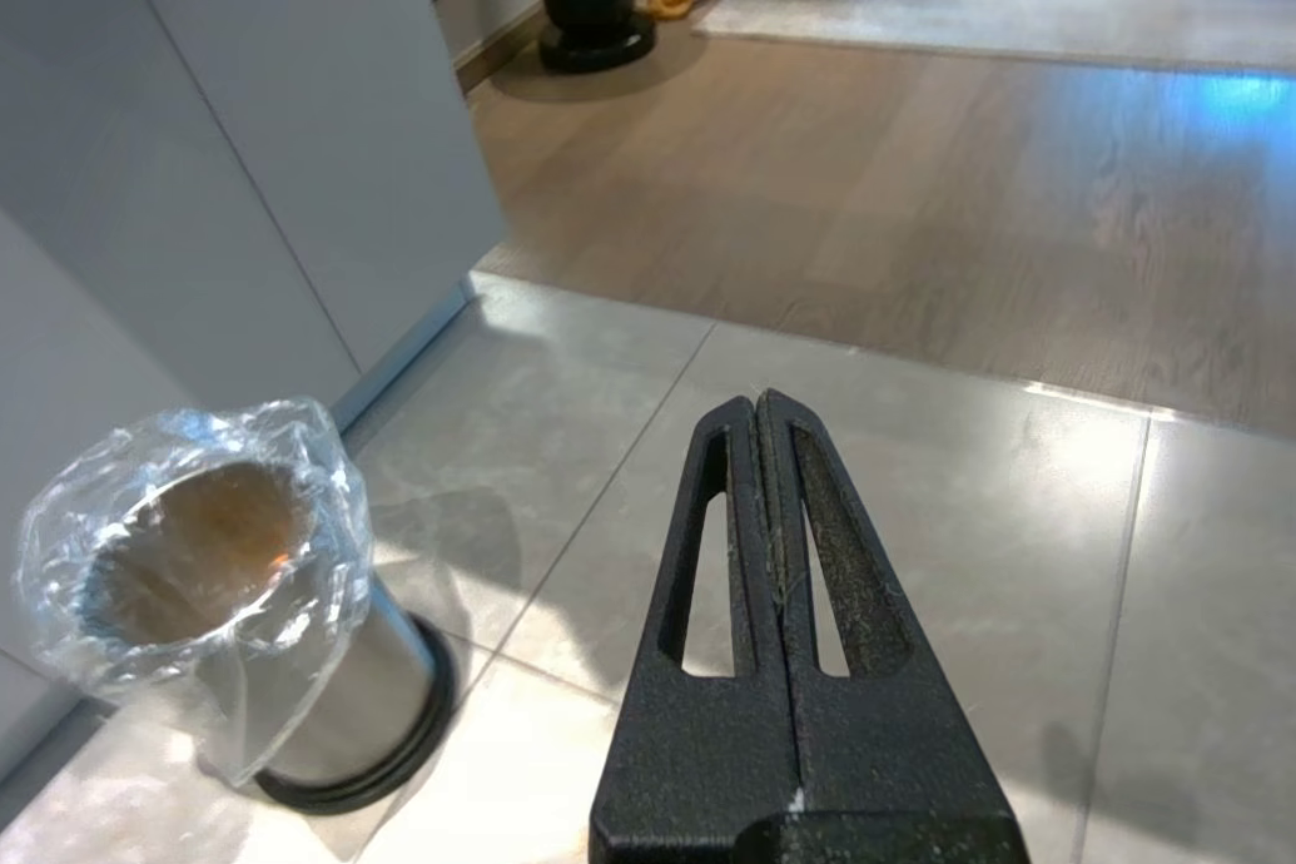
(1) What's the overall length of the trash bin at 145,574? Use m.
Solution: 0.394 m
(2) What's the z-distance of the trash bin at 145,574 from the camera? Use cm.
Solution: 68.3 cm
